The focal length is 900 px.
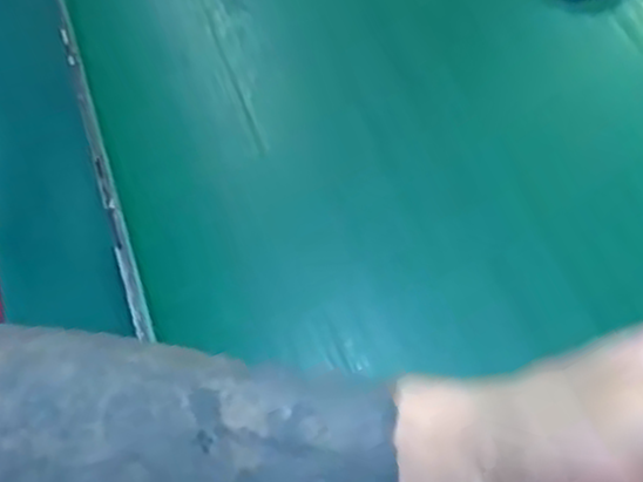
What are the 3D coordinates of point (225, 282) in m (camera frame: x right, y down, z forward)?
(-0.060, 0.026, 0.603)

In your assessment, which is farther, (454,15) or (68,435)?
(454,15)

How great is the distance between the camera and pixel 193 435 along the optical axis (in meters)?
0.285

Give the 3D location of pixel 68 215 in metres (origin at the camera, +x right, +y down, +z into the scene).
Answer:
(-0.111, -0.012, 0.422)

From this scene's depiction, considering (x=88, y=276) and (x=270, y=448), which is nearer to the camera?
(x=270, y=448)

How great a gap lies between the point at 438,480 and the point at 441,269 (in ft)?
1.407

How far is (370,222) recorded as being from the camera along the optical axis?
68.7 cm

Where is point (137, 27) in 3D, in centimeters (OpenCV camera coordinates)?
(-9.9, -11.8, 50.8)

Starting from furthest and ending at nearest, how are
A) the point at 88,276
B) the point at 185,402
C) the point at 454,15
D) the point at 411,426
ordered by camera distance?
the point at 454,15 > the point at 88,276 > the point at 185,402 > the point at 411,426

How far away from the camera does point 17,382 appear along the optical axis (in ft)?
0.981

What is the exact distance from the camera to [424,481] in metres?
0.259

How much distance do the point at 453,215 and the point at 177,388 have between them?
41.4cm

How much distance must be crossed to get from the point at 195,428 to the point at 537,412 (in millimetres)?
106

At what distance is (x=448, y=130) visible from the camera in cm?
67.1

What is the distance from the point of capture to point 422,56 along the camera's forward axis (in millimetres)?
674

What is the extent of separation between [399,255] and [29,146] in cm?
31.9

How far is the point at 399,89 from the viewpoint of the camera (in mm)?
684

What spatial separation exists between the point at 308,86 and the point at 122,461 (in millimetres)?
421

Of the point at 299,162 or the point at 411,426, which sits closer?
the point at 411,426

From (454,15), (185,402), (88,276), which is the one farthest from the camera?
(454,15)

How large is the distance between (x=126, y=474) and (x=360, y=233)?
1.344ft

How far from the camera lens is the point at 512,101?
65.7 cm

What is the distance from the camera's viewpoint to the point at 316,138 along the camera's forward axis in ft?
2.184
